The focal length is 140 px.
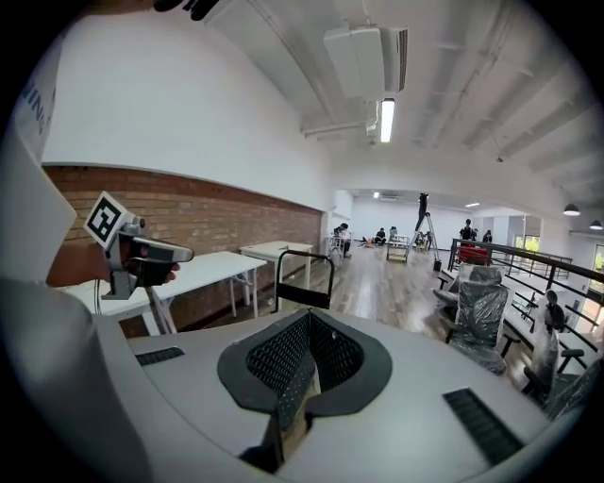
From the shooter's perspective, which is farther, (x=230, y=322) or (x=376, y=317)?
(x=376, y=317)

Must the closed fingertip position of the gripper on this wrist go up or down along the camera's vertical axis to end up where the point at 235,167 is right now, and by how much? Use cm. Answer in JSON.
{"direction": "up", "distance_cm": 77.8}

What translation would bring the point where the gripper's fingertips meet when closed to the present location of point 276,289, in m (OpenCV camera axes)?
(-0.278, 0.398, 1.151)

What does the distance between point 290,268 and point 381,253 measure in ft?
14.364

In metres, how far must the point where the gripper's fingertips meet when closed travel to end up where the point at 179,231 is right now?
1.355

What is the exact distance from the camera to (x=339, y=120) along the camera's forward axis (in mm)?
2430

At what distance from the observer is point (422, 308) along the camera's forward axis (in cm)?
159.6

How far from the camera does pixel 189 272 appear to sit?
0.758 meters

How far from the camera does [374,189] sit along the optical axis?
3469mm

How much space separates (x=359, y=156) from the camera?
351.0 cm

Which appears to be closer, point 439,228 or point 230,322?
point 230,322

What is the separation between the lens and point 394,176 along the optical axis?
3198 millimetres

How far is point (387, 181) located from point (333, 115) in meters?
2.106

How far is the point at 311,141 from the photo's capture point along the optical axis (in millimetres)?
2661

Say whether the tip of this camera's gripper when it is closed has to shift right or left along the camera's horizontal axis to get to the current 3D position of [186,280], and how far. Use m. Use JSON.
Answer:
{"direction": "left", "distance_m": 0.683}

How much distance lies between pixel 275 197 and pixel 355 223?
446.4 cm

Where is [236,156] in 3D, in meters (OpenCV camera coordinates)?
(-0.713, -0.844, 1.208)

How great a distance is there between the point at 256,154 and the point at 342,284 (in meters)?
2.436

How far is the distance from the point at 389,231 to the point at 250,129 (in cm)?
560.2

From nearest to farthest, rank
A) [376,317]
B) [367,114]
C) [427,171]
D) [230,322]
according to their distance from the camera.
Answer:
1. [230,322]
2. [376,317]
3. [367,114]
4. [427,171]

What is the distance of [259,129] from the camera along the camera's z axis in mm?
1383

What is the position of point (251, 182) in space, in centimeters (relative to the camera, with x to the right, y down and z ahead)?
(-62.6, -64.5, 145.1)

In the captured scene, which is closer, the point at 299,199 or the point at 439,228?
the point at 299,199

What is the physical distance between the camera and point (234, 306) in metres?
1.389

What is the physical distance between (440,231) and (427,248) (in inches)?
56.67

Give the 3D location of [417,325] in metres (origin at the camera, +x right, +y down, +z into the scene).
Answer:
(1.296, 1.011, 1.276)

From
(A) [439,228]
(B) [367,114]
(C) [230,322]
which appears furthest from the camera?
(A) [439,228]
